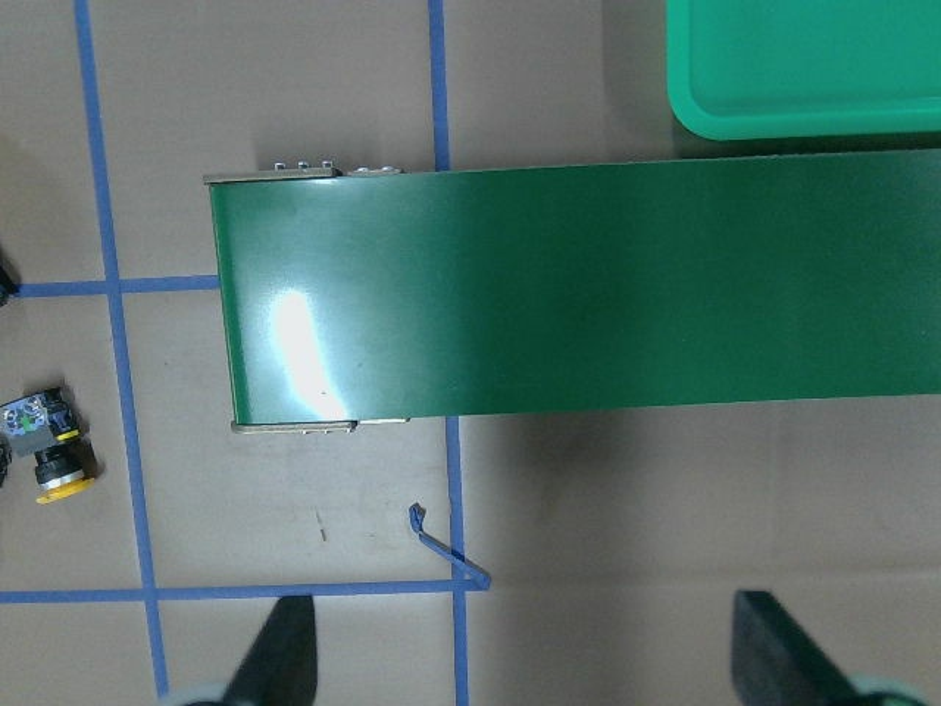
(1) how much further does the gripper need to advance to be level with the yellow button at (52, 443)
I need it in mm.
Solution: 316
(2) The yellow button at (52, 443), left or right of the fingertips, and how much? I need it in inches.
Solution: 12.2 to the left
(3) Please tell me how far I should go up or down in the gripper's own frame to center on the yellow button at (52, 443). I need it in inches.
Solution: 1.5 down
